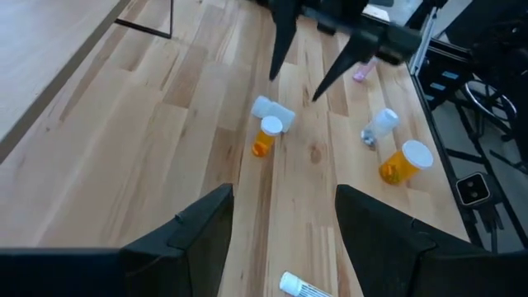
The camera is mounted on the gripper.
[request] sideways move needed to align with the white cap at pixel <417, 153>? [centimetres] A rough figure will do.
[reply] right: 20
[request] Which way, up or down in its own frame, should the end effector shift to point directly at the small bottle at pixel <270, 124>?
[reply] down
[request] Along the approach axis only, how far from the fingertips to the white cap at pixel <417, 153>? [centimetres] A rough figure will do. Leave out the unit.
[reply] 25
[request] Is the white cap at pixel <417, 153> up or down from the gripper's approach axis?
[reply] down
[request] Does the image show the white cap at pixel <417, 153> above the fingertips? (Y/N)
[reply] Y.
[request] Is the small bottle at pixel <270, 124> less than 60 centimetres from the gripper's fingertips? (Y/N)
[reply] Y.
